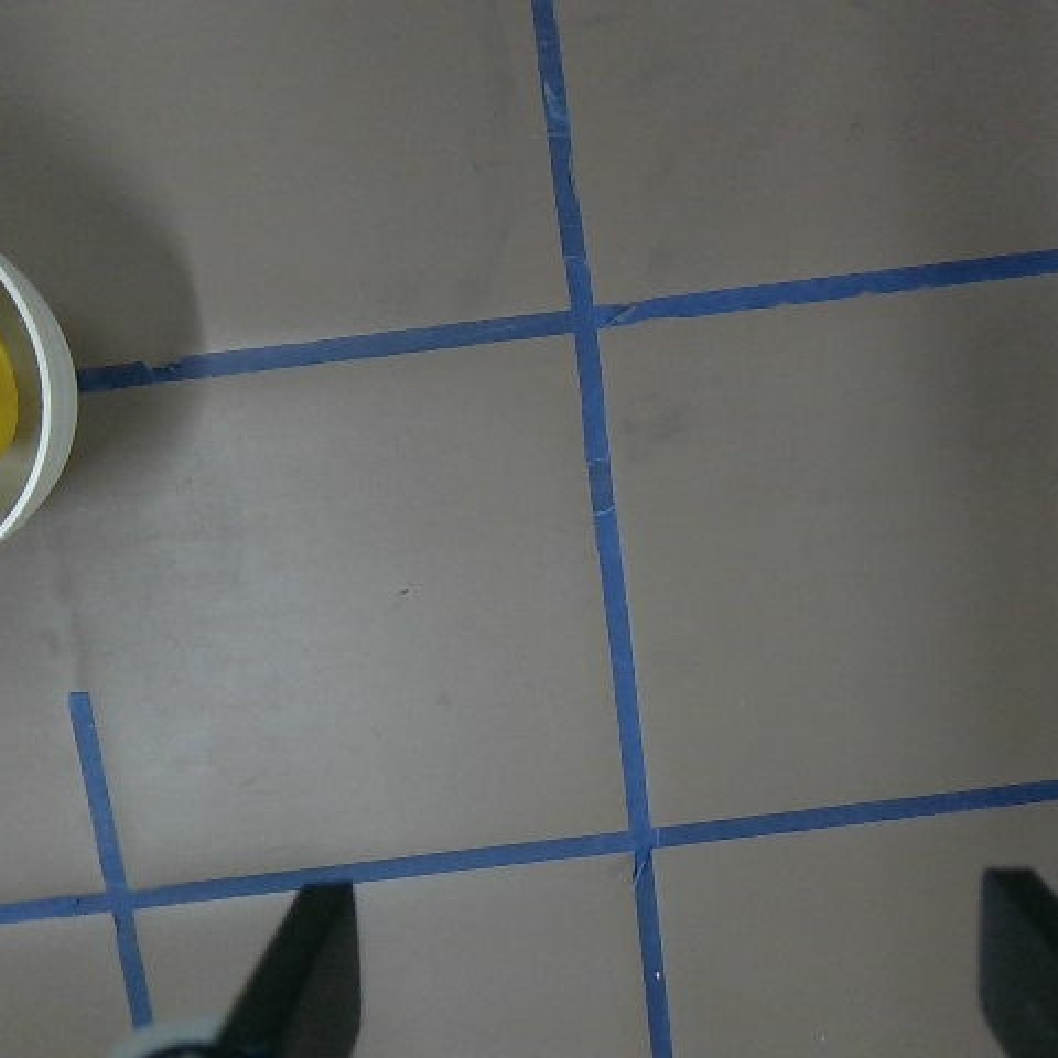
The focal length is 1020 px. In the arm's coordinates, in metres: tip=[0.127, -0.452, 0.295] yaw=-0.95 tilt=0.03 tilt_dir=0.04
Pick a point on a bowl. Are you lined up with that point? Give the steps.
Bowl: pixel (42, 466)
Going straight down, the gripper lands at: (608, 607)
Error right in the image ≈ -0.211 m
Error up in the image ≈ 0.070 m
Image right, in the arm's axes = (cos(yaw), sin(yaw)) = (cos(-0.95), sin(-0.95)) = (0.582, -0.813)
Image up, in the arm's axes = (-sin(yaw), cos(yaw)) = (0.813, 0.582)
Move = error right × image right + error up × image up = -0.211 × (0.582, -0.813) + 0.070 × (0.813, 0.582) = (-0.066, 0.212) m
Target = tip + move = (0.127, -0.452) + (-0.066, 0.212) = (0.061, -0.240) m
Distance to move = √((-0.066)² + 0.212²) = 0.222 m
Lined up (within 0.02 m)? 0.222 ≥ 0.02, so no
